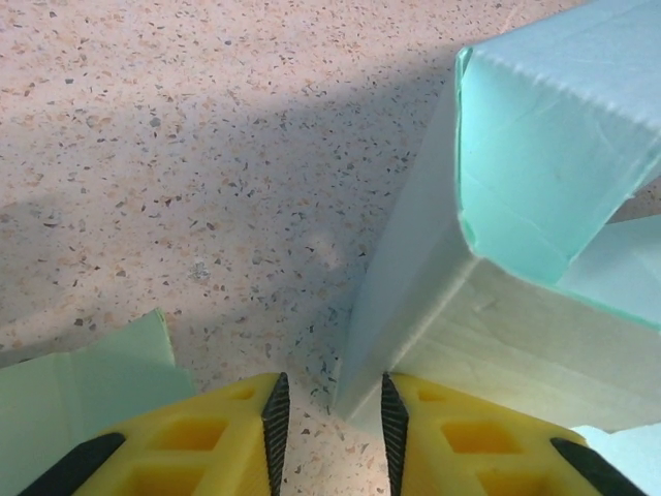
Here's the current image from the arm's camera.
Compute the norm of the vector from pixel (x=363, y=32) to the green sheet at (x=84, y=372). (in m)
0.217m.
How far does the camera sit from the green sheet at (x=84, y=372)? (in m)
0.118m.
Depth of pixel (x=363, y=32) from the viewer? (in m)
0.231m.
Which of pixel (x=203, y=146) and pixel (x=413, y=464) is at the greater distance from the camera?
Pixel (x=203, y=146).
